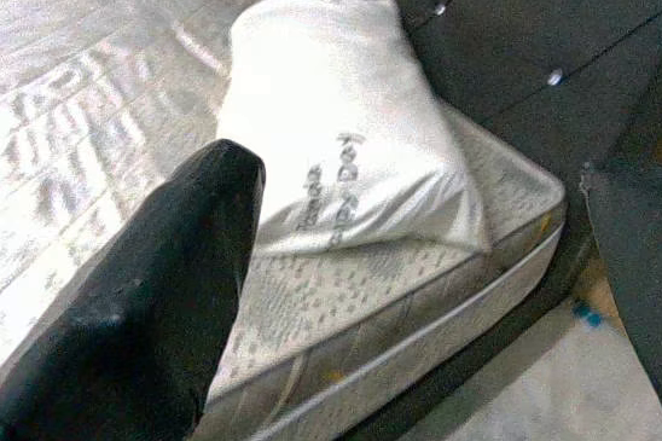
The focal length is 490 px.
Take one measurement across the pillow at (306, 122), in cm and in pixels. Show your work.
True size ≈ 33.3 cm
Opposite edges: (219, 124), (443, 121)
Size in pixels = √((443 - 219)² + (124 - 121)²) = 224 px
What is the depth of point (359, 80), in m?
0.698
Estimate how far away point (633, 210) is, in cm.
8.6
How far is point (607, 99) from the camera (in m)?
0.726
